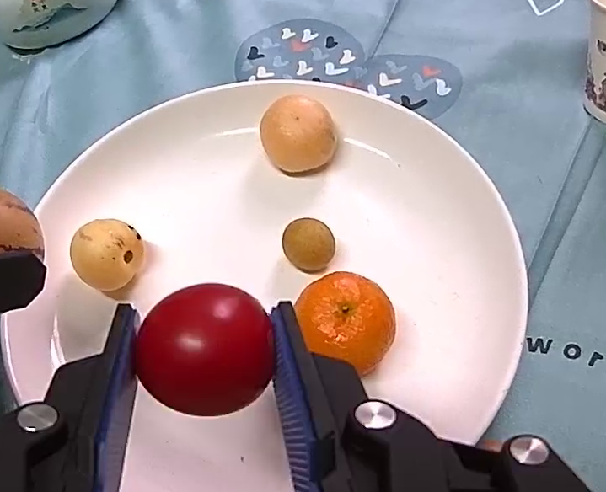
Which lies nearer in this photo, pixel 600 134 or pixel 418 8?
pixel 600 134

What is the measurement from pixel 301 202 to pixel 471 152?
0.11 meters

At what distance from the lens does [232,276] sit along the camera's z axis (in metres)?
0.26

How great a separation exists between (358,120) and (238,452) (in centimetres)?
19.1

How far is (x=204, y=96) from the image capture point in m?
0.30

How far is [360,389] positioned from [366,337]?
0.11 meters

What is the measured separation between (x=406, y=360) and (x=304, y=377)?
0.15 meters

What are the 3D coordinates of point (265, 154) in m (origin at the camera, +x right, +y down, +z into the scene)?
(-0.022, -0.055, 0.306)

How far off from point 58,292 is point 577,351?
0.885ft

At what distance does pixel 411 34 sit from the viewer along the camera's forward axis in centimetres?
37.4

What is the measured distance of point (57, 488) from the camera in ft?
0.21

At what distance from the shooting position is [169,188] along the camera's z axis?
0.29 meters

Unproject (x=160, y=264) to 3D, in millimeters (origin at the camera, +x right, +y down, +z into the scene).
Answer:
(-75, 11, 268)

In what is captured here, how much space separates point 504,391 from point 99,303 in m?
0.20

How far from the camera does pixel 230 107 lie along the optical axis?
304 mm

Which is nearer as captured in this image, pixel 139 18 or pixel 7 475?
pixel 7 475

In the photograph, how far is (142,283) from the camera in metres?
0.26

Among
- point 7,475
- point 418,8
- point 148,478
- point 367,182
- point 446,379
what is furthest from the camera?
point 418,8

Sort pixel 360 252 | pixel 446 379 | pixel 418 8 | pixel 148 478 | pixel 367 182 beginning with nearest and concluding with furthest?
pixel 148 478
pixel 446 379
pixel 360 252
pixel 367 182
pixel 418 8

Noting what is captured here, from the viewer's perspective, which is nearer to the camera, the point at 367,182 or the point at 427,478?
the point at 427,478

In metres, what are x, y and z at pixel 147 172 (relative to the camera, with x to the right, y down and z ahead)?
(-0.092, -0.043, 0.294)

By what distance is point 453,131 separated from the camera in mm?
319

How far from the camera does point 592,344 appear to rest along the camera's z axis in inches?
9.14
